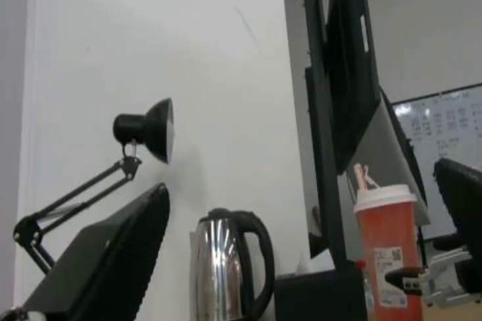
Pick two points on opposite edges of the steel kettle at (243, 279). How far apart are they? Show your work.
Real size ≈ 20.0 cm
Edges: (190, 279), (274, 279)
Size in the image = 274 − 190 = 84 px
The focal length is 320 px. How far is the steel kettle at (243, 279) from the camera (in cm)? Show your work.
Distance = focal length × real size / size in the image = 320 × 20.0 / 84 = 76.2 cm
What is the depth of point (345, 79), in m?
1.040
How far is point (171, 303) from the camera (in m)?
0.894
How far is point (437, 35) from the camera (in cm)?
290.5
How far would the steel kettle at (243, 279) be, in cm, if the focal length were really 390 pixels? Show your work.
Distance = focal length × real size / size in the image = 390 × 20.0 / 84 = 92.9 cm
